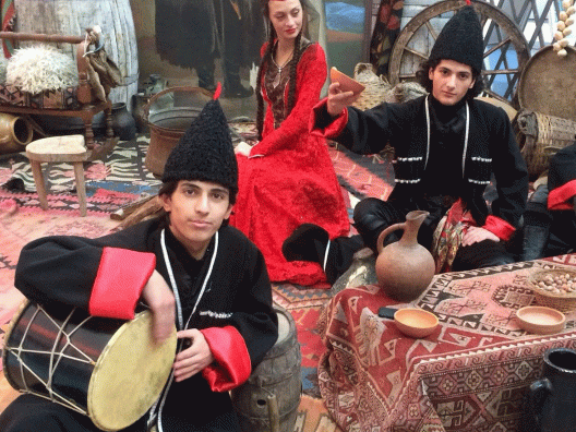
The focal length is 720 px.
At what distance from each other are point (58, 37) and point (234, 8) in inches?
70.4

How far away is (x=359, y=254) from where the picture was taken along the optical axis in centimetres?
362

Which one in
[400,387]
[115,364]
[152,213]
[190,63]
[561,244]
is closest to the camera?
[115,364]

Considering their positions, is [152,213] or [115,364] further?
[152,213]

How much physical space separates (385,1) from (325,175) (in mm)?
3269

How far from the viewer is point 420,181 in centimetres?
366

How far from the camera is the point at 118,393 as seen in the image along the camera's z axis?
2.01m

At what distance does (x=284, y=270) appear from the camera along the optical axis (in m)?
4.11

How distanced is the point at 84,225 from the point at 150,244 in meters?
2.69

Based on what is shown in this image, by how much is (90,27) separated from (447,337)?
4.73m

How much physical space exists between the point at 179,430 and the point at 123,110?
5.05 m

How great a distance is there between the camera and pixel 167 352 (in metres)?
2.17

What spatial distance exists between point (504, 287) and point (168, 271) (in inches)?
56.5

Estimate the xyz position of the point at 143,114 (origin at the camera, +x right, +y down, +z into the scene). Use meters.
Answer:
(-1.25, -0.88, 6.35)

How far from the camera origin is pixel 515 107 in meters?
6.35

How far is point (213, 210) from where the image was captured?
223 cm

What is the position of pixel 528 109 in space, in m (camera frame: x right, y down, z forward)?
(2.03, -0.90, 5.97)

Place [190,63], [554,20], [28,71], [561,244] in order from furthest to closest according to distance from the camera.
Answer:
[554,20]
[190,63]
[28,71]
[561,244]

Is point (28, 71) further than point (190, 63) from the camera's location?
No

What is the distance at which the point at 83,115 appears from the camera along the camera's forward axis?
5.97 m

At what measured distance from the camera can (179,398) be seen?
7.84ft

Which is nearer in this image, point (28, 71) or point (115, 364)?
point (115, 364)

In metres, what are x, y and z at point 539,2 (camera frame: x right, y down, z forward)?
(3.77, -3.19, 10.62)
